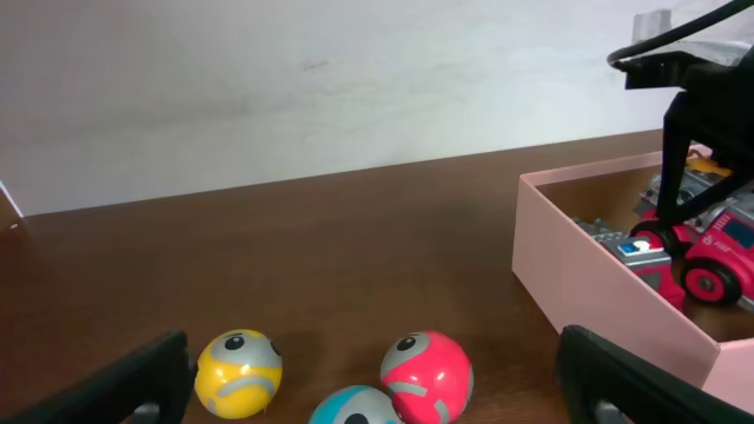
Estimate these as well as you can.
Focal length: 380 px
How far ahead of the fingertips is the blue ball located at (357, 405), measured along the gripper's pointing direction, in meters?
0.067 meters.
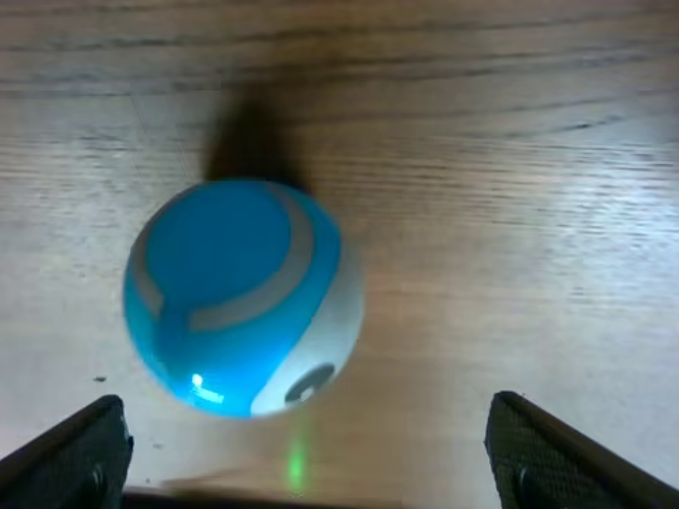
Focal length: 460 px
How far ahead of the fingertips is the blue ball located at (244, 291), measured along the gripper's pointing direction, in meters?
0.010 meters.
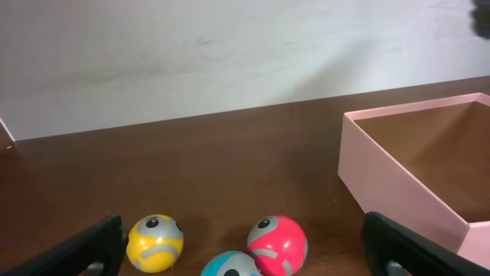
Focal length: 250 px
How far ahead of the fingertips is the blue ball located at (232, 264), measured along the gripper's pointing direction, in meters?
0.067 meters.
